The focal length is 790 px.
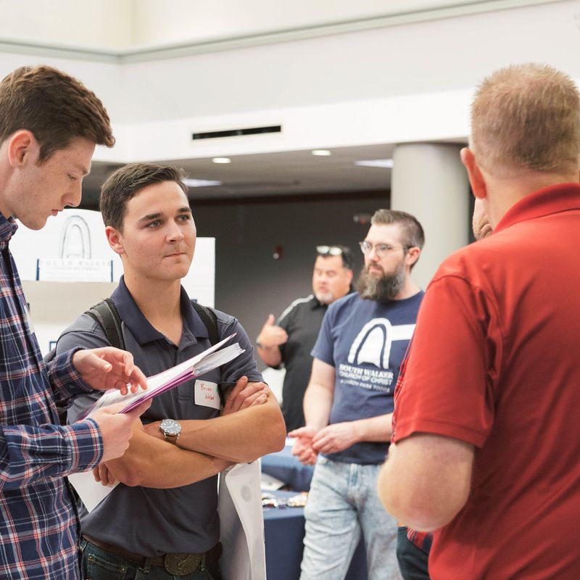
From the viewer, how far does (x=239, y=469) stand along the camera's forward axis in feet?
6.42

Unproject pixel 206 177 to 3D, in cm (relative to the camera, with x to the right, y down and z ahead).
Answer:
(-91, -123, 867)

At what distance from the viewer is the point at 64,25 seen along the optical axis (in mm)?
7699

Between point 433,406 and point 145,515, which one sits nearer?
point 433,406

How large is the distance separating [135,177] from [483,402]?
3.89 ft

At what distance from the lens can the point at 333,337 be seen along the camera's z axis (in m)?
3.65

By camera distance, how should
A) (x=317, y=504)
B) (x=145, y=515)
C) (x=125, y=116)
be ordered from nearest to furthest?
(x=145, y=515) → (x=317, y=504) → (x=125, y=116)

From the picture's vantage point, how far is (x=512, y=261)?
112 centimetres

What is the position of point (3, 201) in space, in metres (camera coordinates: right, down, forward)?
(-0.51, -0.16, 1.41)

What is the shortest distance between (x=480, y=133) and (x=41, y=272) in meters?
3.11

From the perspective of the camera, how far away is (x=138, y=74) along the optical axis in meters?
7.22

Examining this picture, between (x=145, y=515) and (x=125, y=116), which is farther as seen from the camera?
(x=125, y=116)

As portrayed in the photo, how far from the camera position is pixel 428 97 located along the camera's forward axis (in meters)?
6.13

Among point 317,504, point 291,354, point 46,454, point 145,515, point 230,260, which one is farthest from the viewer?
point 230,260

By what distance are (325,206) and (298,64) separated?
139 inches

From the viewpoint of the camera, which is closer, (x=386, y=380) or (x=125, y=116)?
(x=386, y=380)

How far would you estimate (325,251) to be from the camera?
581 centimetres

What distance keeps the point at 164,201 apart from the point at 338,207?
805 centimetres

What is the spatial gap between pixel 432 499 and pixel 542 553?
18 centimetres

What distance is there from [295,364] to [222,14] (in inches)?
150

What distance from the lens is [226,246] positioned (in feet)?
34.6

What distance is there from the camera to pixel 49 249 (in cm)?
394

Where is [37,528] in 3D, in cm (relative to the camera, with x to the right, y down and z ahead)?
(-44, 41, 137)
